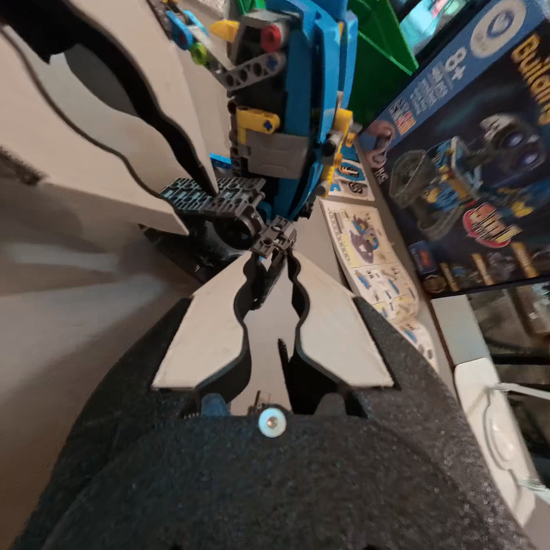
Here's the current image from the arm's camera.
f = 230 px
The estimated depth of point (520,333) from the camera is 2693 millimeters.
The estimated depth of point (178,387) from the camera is 63 millimeters.
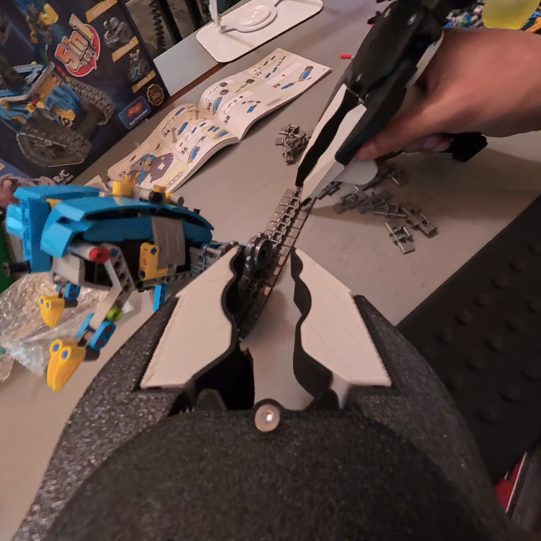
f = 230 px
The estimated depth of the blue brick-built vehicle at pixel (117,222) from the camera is 126 millimeters.
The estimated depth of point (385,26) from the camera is 171 millimeters.
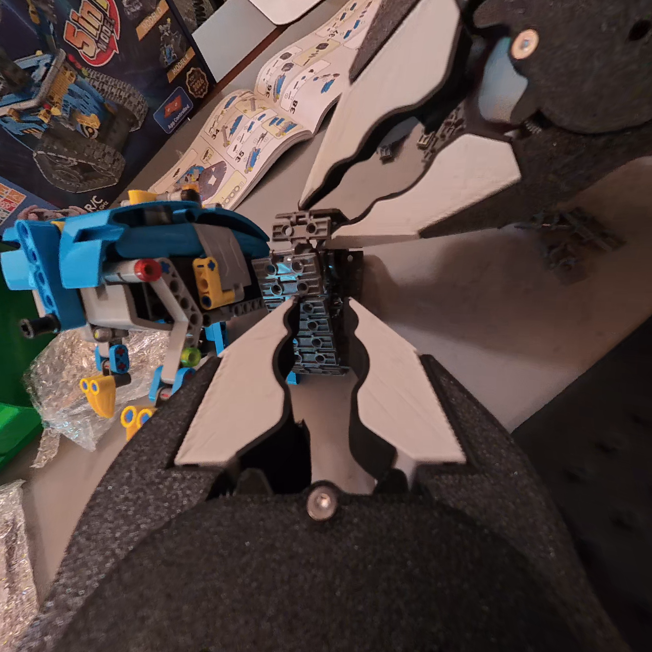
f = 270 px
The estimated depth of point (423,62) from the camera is 96 millimeters.
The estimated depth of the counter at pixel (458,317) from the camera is 195 millimeters.
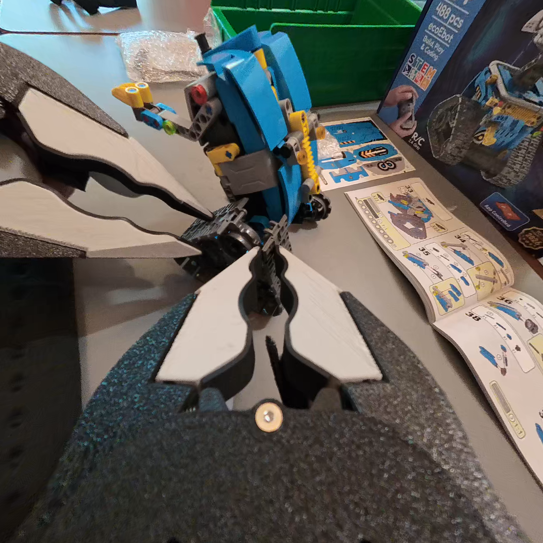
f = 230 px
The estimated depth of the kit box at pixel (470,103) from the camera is 284 millimeters.
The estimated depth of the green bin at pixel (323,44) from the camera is 295 millimeters.
